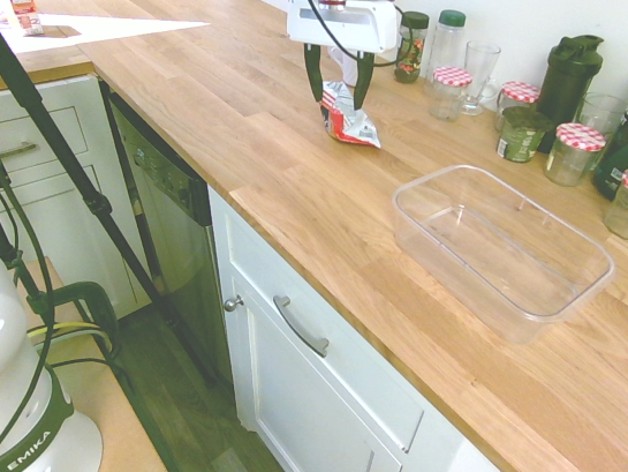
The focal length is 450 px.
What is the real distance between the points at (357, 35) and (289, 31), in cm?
14.2
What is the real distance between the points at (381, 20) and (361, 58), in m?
0.07
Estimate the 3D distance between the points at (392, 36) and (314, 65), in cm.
15.6
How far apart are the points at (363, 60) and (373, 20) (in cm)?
6.6
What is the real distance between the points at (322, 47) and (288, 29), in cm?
6.4
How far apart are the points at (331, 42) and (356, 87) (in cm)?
8.1
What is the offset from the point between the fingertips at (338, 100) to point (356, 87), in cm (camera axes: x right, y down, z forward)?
3.2, -1.3, -4.6
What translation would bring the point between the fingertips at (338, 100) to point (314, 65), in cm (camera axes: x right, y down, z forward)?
-4.1, -5.9, -1.0
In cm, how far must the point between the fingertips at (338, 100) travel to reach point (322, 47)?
9.2
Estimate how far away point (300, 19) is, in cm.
74.1
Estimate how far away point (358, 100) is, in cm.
74.2
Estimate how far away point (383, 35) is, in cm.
66.0
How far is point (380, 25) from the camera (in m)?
0.66
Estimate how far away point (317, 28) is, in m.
0.73
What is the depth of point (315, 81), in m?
0.78
